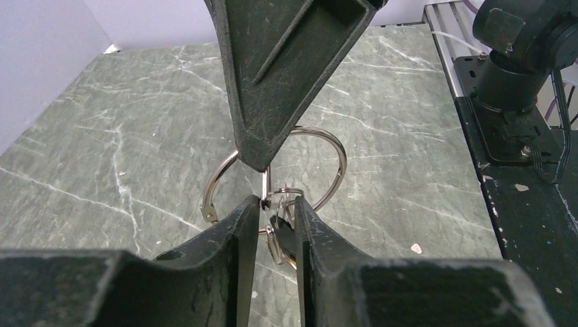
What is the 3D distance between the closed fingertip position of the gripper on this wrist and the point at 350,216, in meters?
0.18

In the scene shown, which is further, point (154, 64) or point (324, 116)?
point (154, 64)

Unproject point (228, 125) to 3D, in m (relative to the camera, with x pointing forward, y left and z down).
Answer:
(0.437, 0.088, -0.060)

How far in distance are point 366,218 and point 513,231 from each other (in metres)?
0.13

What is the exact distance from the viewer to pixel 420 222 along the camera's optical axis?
0.29 meters

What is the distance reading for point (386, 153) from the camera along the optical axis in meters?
0.36

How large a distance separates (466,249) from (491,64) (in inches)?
8.30

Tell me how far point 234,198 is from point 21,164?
37.6 centimetres

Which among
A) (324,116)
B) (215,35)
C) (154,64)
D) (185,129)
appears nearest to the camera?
(324,116)

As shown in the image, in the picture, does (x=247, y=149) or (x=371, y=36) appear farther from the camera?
(x=371, y=36)

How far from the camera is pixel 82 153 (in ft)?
1.49

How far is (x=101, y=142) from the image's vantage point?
46.1 centimetres

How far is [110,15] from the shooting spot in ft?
2.15

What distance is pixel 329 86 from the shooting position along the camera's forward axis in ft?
1.49

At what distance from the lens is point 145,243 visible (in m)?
0.33

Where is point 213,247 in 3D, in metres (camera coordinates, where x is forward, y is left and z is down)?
(0.082, 0.021, 0.023)

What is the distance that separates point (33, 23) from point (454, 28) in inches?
29.80

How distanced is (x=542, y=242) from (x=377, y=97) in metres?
0.25

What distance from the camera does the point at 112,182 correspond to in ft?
1.32

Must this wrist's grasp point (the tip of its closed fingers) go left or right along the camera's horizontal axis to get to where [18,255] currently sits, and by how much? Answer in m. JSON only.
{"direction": "left", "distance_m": 0.026}

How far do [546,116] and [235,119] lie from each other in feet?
1.31

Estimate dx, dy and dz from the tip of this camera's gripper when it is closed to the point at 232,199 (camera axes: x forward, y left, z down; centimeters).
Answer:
(20.1, 6.1, 2.4)

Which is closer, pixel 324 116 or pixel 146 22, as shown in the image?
pixel 324 116

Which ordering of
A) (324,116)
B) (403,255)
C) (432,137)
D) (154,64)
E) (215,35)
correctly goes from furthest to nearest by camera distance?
(215,35) > (154,64) > (324,116) > (432,137) > (403,255)

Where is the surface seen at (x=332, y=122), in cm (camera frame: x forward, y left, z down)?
(40.4, -6.0, -5.8)

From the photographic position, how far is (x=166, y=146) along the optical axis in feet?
1.41

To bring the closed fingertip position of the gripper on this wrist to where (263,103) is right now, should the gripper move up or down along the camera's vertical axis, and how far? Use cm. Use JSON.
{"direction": "up", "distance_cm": 4.3}
